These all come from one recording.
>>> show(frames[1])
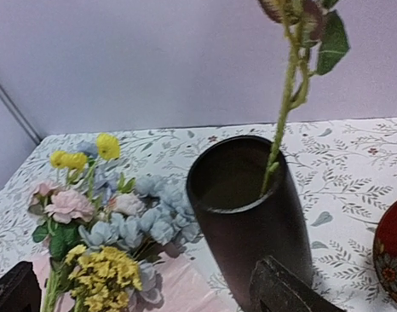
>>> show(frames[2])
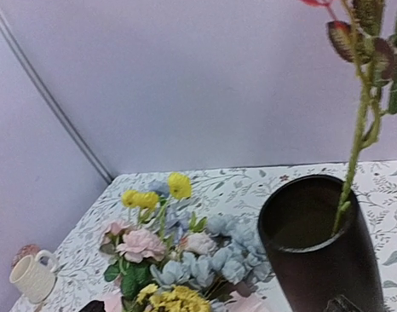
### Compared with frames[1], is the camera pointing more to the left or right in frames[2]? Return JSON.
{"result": "left"}

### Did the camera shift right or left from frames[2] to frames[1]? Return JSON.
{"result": "right"}

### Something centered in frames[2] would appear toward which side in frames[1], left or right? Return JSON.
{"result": "left"}

